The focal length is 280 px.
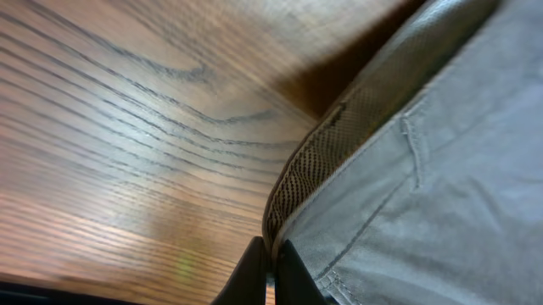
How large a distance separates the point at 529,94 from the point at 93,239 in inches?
11.17

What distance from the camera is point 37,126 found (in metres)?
0.128

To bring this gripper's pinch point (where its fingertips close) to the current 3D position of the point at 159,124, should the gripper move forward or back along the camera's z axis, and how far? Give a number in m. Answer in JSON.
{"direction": "forward", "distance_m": 0.042}

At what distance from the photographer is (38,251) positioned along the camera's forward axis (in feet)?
0.575

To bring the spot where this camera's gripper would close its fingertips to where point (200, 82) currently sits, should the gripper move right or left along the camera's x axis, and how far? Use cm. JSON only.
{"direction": "left", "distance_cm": 3.2}

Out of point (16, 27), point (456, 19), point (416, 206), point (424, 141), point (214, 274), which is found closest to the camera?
point (16, 27)

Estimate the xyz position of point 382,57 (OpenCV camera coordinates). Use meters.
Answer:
(0.052, -0.045, 0.130)

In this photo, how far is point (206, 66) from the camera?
12.4 centimetres

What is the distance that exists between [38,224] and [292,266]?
17.2cm

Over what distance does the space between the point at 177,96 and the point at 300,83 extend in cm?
5.9

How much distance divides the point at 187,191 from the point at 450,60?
0.160 m

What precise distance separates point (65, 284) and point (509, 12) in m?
0.319

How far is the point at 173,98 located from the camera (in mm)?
130

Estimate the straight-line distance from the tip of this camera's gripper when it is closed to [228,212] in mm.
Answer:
90

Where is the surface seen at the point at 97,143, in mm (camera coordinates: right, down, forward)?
(-88, -5, 138)

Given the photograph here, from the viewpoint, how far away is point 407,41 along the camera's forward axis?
127mm

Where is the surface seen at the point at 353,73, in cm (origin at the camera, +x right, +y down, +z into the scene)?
(4.0, -4.0, 13.7)

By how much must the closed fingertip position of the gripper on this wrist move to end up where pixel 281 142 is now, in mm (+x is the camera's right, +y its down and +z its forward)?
(6, -40, 60)

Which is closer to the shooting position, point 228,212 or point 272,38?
point 272,38

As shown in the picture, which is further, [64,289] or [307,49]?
[64,289]

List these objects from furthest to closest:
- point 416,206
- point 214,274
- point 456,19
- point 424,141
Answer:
point 214,274 → point 416,206 → point 424,141 → point 456,19

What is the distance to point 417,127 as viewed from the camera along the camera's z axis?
15.7cm

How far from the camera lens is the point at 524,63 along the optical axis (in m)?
0.151

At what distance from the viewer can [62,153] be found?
0.453 ft

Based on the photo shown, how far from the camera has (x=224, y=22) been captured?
0.115 meters

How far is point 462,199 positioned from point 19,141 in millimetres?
276

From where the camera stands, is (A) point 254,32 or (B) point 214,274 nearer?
(A) point 254,32
